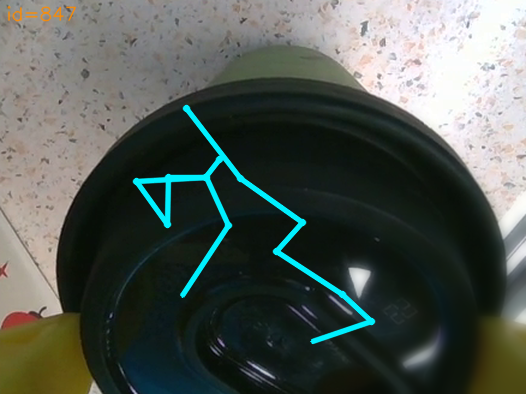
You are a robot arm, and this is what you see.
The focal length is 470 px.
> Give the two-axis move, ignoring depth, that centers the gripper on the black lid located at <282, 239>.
For a straight-on approach to the black lid located at <282, 239>, shift the end effector 0.0 inches to the right and 1.1 inches up.
